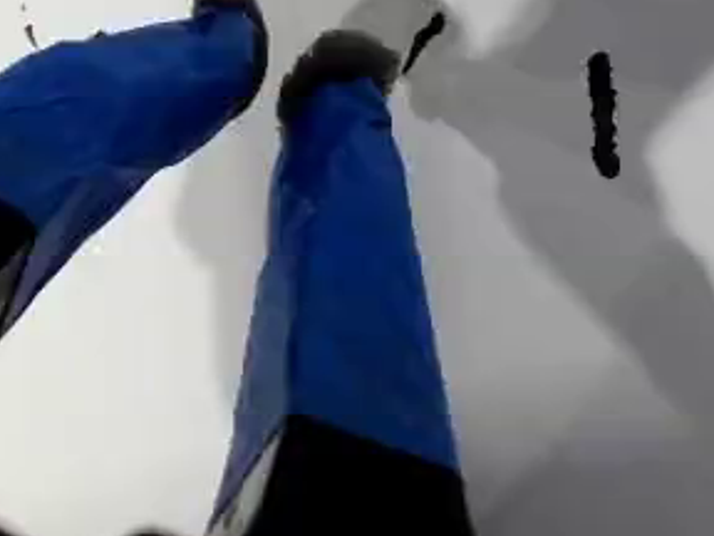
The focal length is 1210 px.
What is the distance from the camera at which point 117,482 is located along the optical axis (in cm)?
20.8

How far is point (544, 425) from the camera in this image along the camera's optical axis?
171 millimetres

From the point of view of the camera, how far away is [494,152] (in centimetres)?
15.9

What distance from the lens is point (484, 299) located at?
167 millimetres

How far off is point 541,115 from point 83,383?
9.3 centimetres

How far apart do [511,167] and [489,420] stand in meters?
0.038

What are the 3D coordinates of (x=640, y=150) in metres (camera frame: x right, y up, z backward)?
(0.035, 0.015, -0.151)

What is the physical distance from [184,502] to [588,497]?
68mm

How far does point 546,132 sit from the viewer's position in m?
0.155

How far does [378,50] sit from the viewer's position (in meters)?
0.158

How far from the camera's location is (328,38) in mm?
160

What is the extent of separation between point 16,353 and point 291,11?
8.4 centimetres

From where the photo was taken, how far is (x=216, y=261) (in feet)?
0.603

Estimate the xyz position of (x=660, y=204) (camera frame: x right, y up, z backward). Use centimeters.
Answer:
(3.8, 0.8, -15.3)

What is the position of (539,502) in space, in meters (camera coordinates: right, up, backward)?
(0.025, -0.033, -0.176)

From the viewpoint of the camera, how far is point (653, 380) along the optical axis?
0.163m

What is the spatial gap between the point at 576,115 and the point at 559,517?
0.059 m
